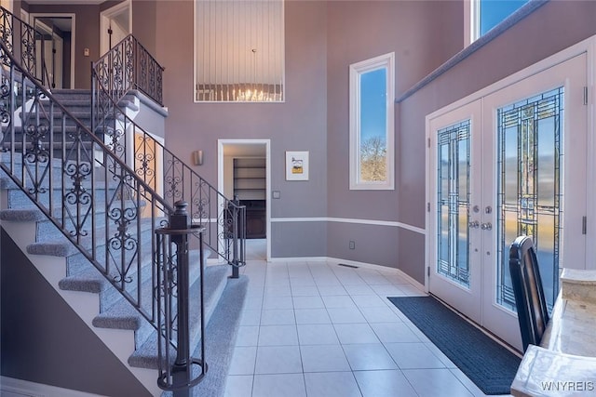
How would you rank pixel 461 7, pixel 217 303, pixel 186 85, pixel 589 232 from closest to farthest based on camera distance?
1. pixel 589 232
2. pixel 217 303
3. pixel 461 7
4. pixel 186 85

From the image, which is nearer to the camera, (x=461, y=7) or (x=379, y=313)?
(x=379, y=313)

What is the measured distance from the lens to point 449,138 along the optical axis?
3307 millimetres

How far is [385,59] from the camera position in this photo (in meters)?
4.73

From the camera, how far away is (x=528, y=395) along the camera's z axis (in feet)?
1.92

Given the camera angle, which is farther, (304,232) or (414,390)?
(304,232)

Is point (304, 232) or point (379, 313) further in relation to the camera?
point (304, 232)

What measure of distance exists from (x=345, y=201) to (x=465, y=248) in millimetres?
2312

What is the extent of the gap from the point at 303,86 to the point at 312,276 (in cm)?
325

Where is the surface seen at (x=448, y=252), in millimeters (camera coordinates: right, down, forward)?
(1692, 608, 3359)

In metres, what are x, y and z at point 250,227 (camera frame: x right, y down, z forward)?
(-1.25, 0.75, 7.75)

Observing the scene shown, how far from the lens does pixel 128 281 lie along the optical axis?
1.87m

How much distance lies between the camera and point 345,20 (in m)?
5.08

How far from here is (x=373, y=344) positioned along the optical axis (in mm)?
2496

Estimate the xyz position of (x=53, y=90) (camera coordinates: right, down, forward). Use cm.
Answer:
(-309, -136, 377)

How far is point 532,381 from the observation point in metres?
0.62

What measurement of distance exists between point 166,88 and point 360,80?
3.34 m

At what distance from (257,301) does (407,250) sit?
2262mm

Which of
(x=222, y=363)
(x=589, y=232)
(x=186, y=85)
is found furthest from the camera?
(x=186, y=85)

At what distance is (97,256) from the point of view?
2061 millimetres

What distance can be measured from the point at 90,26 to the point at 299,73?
423cm

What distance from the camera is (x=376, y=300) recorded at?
3.49 m

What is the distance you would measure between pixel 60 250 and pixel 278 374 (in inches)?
64.3
